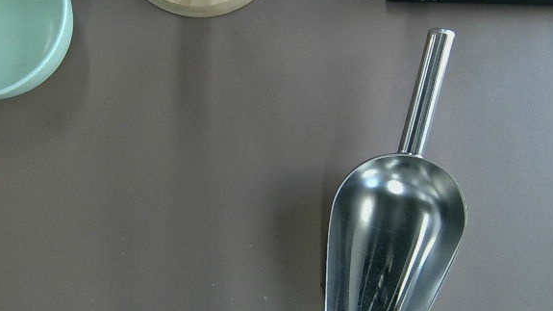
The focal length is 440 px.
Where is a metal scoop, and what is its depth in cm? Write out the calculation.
Location: (394, 246)
Opposite edges: (354, 170), (462, 197)
Size in pixels = √((462 - 354)² + (197 - 170)²) = 111 px
Real size ≈ 7.9 cm
Distance = focal length × real size / size in pixels = 440 × 7.9 / 111 = 31.3 cm
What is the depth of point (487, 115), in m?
0.370
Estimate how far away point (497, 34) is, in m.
0.377
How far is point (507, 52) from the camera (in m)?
0.375
